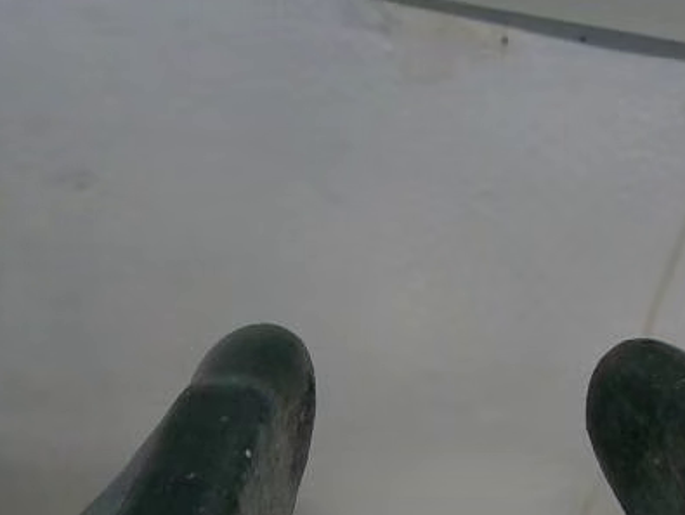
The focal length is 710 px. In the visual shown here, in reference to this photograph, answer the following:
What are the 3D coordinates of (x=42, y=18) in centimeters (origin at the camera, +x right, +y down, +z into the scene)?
(-18.6, -14.9, 46.9)

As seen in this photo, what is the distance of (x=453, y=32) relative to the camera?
1.520 ft

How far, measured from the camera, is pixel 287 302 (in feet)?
1.843

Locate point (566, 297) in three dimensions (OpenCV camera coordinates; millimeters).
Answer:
(182, 32, 558)

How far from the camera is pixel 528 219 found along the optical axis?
0.526m

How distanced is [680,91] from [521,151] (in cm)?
11.7

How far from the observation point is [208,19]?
1.527 feet

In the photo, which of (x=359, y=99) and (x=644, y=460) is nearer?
(x=644, y=460)

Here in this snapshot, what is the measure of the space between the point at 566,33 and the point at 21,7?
345mm

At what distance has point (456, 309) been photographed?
0.563 metres

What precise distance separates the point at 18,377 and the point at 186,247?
0.634 ft

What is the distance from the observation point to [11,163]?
0.514 metres

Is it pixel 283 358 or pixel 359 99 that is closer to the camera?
pixel 283 358

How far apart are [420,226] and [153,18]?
8.93 inches

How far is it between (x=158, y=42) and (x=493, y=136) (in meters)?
0.230

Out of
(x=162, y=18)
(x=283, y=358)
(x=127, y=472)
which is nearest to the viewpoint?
(x=127, y=472)

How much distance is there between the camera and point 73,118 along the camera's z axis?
498 mm

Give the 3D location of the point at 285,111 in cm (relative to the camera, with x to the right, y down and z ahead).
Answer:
(-3.7, -9.8, 49.1)

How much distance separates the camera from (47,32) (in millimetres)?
472

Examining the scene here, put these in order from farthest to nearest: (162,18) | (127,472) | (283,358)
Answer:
(162,18)
(283,358)
(127,472)

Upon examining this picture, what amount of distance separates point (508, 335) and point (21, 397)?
1.351 feet

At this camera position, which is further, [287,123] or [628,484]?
[287,123]

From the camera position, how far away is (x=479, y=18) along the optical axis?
45.9 cm
